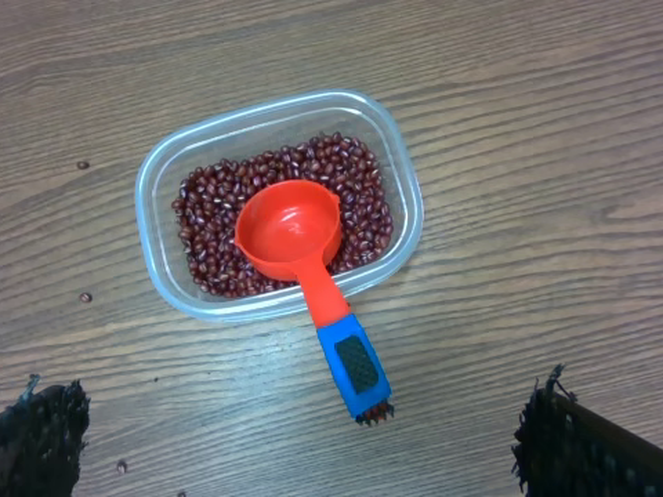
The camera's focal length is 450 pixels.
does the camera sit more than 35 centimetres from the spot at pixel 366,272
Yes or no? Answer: No
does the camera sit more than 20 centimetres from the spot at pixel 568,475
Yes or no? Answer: No
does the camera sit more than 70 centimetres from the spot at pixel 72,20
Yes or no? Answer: No
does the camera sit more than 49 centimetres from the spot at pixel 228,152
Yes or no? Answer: No
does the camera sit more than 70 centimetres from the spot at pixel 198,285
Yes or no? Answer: No
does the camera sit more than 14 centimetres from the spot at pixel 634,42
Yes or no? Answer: Yes
